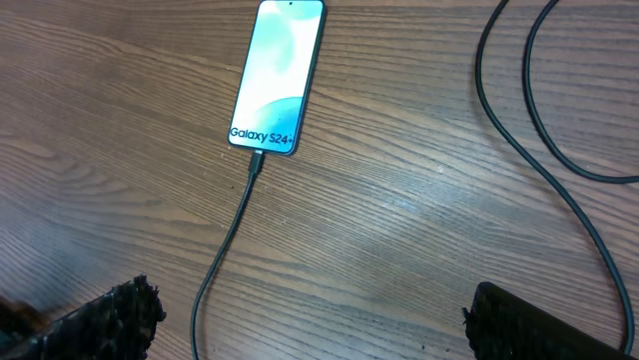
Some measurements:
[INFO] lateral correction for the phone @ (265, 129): left
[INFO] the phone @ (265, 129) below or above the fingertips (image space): above
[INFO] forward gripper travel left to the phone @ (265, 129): 23.7 centimeters
